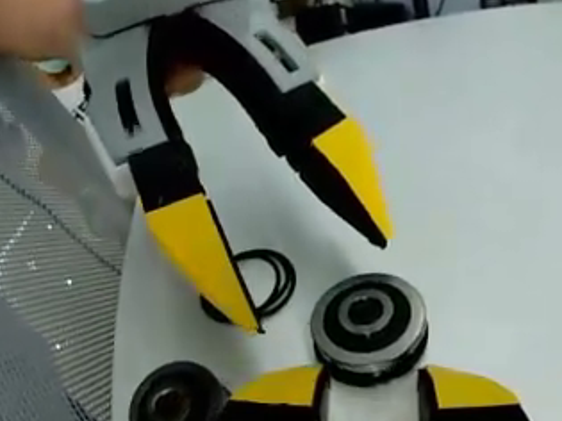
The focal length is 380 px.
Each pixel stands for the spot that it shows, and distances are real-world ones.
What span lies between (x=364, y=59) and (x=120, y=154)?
0.383 m

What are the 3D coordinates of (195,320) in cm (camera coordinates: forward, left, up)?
(17.5, 4.3, -5.3)

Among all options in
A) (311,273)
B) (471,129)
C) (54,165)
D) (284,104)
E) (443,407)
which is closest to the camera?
(443,407)

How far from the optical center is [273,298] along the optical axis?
0.170 m

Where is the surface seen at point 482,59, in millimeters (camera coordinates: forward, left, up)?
(344, -216, 167)

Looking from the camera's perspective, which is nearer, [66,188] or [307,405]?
[307,405]

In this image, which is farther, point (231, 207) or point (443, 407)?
point (231, 207)

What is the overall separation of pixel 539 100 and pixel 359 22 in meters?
2.448

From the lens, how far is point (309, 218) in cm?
21.0

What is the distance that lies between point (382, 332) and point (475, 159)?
0.471ft

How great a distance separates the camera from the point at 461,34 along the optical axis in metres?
0.440

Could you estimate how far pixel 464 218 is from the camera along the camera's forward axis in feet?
0.566

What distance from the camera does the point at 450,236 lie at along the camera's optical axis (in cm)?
16.7

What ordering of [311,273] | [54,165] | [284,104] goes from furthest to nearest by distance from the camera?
[54,165] → [311,273] → [284,104]

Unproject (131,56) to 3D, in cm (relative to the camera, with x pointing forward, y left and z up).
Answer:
(13.1, 6.2, 5.7)

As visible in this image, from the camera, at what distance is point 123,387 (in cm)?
15.3

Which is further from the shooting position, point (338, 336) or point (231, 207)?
point (231, 207)

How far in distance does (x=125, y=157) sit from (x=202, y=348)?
89 mm

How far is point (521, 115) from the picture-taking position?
0.233m

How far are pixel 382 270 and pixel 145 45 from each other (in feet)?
0.460

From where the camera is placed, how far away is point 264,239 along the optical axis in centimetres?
20.8

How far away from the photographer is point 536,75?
282 mm

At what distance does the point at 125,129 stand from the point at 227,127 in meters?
0.240
